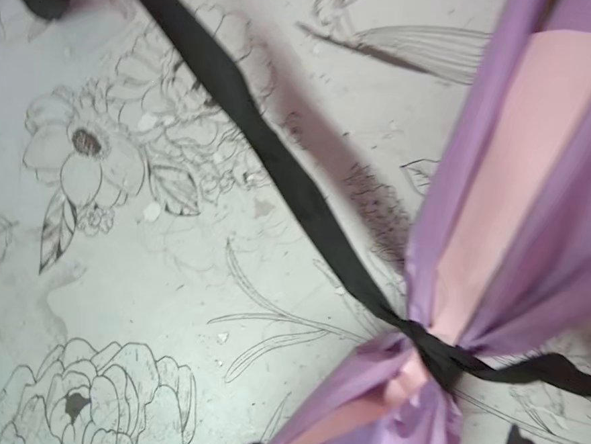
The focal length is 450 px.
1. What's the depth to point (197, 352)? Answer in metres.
0.290 metres
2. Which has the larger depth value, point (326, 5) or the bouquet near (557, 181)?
Point (326, 5)
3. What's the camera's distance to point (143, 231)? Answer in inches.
12.3 inches
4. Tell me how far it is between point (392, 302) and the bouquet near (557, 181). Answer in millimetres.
120 millimetres
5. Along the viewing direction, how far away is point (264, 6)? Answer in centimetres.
31.6 centimetres
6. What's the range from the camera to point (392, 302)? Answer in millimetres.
262 millimetres
